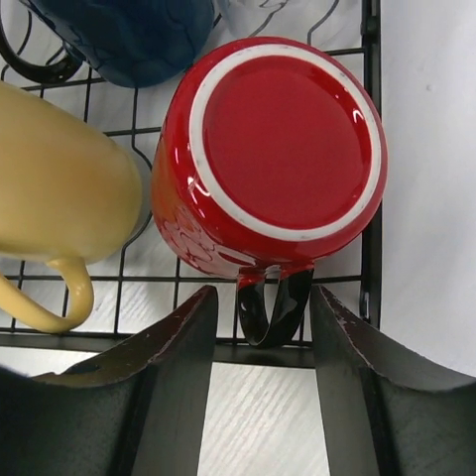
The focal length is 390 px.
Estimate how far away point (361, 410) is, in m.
0.069
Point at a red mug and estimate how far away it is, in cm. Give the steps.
Position in the image: (269, 174)
Endpoints: (165, 117), (351, 241)
Size in pixels = √((351 − 165)² + (241 − 117)²) = 224 px
Real size ≈ 7.6 cm
Depth = focal length × real size ÷ size in pixels = 390 × 7.6 ÷ 224 = 13.2 cm
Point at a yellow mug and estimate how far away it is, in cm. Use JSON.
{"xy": [49, 193], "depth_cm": 16.5}
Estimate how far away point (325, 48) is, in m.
0.218
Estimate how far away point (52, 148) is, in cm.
16.6
